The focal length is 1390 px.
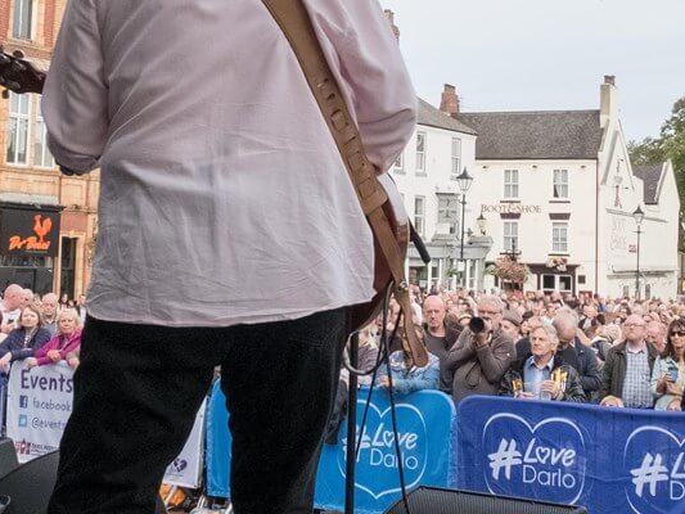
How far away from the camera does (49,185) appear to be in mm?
32519

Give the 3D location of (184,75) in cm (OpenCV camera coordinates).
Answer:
(-25, -29, 218)

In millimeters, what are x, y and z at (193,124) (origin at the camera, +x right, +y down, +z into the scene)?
(-231, -206, 2163)

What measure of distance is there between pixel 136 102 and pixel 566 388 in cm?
818

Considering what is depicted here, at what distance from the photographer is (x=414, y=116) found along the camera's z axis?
2382 millimetres

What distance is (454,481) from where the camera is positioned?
27.9 feet

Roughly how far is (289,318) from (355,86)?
0.42 metres

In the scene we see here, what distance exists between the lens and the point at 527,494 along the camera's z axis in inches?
333

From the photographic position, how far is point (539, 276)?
6696 centimetres

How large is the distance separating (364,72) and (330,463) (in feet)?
21.8

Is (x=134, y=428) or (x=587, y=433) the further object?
(x=587, y=433)

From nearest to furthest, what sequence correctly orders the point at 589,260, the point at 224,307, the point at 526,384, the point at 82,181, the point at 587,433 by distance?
the point at 224,307
the point at 587,433
the point at 526,384
the point at 82,181
the point at 589,260

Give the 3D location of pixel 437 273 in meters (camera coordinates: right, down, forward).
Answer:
(4.01, 0.68, 58.61)

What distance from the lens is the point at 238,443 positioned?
2422 millimetres

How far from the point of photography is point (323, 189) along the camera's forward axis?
2.22 meters

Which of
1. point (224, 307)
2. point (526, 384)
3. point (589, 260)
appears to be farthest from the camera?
point (589, 260)

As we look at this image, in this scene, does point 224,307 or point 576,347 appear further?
point 576,347

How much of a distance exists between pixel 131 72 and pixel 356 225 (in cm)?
44

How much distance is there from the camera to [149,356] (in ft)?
7.03

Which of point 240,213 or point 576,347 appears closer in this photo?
point 240,213

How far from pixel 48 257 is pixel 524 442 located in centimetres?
2515

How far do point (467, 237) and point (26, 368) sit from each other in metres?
44.9

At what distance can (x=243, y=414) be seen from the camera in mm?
2330
